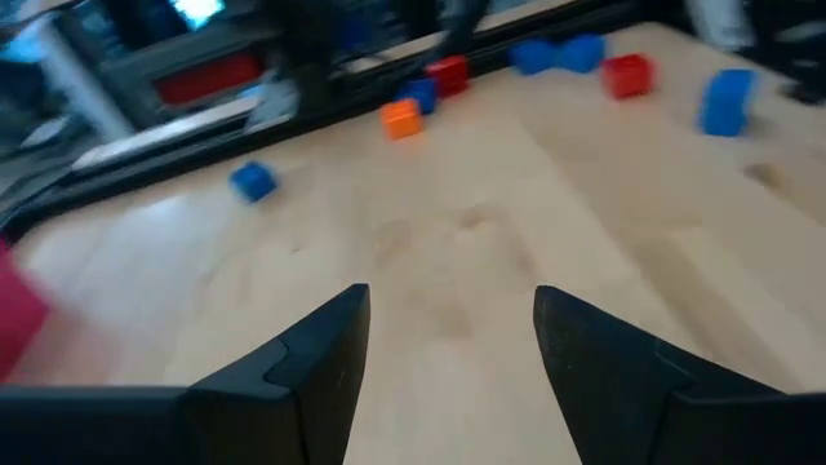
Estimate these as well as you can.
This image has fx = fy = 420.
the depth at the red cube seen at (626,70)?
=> 328 millimetres
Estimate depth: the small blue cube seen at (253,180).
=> 371 millimetres
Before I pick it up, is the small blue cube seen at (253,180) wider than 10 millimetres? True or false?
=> true
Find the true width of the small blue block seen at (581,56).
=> 42 millimetres
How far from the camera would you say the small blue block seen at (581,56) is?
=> 380 millimetres
